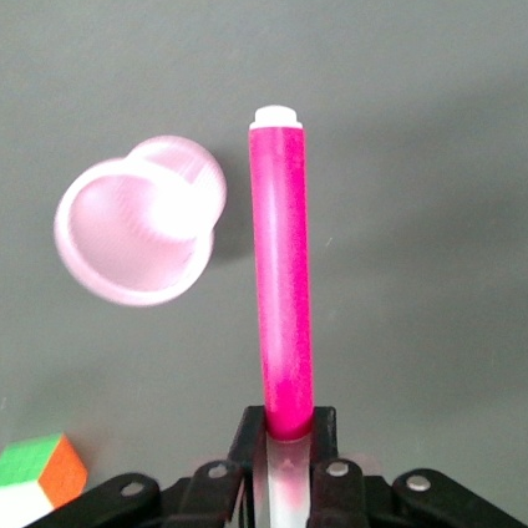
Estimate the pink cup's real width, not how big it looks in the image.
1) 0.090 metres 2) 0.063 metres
1) 0.090 metres
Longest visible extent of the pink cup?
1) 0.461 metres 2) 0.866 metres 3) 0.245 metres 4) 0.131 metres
4) 0.131 metres
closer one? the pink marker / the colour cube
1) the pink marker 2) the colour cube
1) the pink marker
